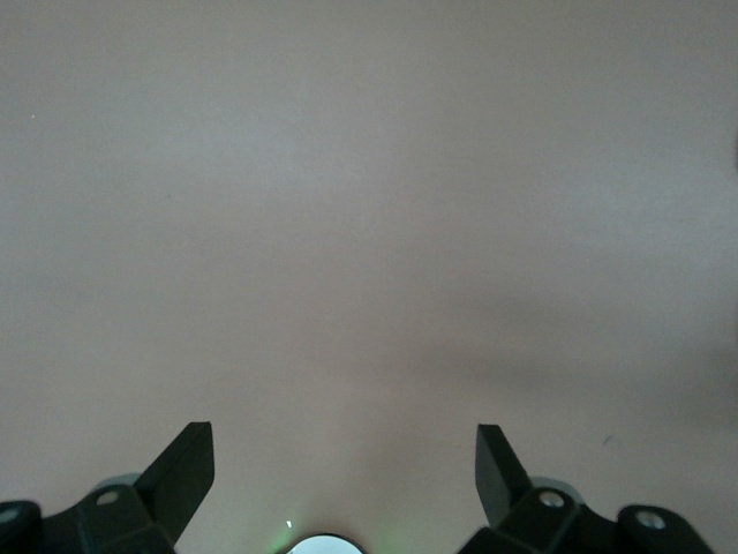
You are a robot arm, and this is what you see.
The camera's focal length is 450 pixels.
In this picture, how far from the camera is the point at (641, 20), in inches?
23.3 inches

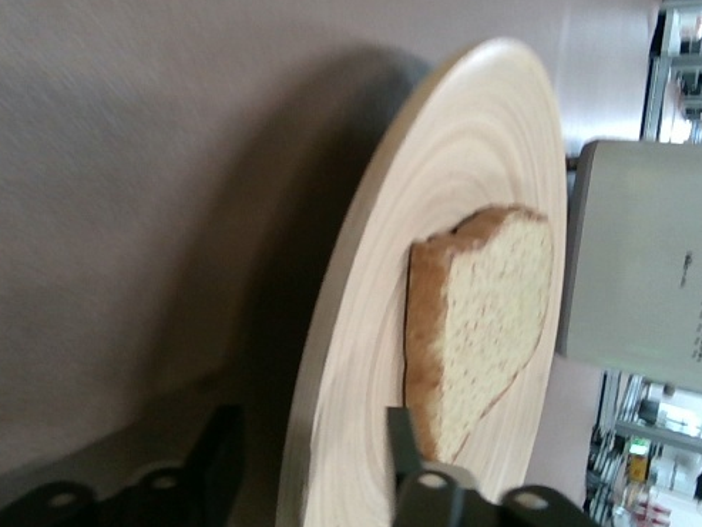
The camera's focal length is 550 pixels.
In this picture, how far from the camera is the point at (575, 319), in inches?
22.7 inches

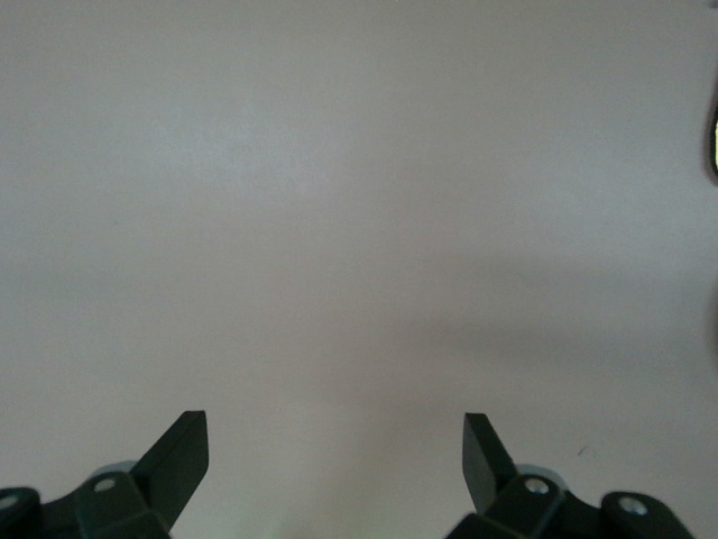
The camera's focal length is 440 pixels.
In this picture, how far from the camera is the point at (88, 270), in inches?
24.8 inches

